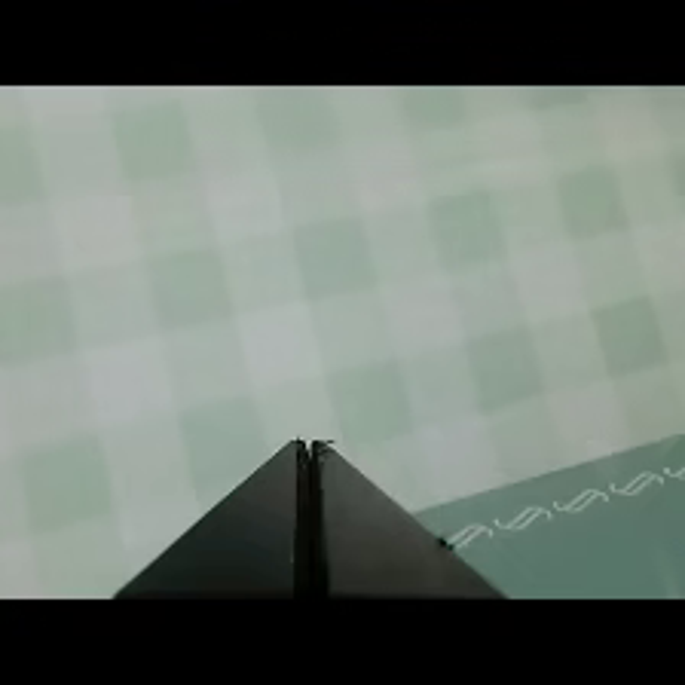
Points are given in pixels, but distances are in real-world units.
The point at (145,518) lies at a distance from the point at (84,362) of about 8.1 cm.
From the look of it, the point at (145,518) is 35.3 cm from the camera.
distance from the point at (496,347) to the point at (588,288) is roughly 6.6 cm
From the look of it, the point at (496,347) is 39.9 cm from the camera.
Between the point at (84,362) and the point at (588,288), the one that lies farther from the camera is the point at (588,288).
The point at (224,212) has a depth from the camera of 38.1 cm.
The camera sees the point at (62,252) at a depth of 36.3 cm.
